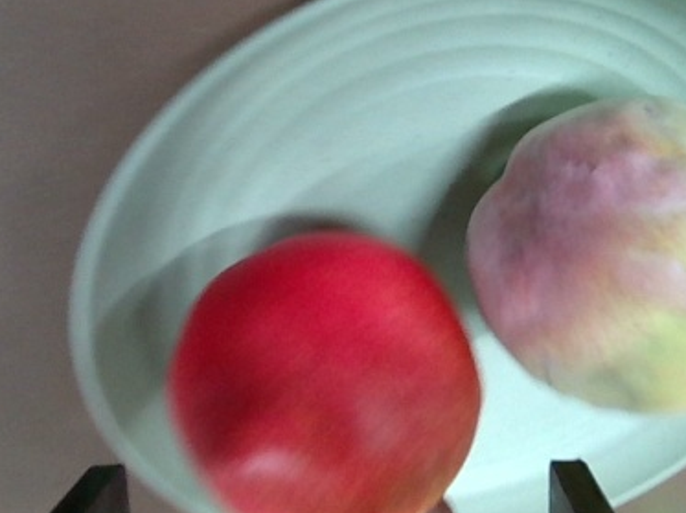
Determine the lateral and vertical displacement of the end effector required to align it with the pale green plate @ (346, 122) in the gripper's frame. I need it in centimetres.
right: 0.1 cm and up: 8.1 cm
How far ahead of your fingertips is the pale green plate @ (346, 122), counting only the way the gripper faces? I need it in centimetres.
3.1 cm
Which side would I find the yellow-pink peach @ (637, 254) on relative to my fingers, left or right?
right
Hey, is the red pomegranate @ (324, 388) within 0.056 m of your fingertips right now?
yes
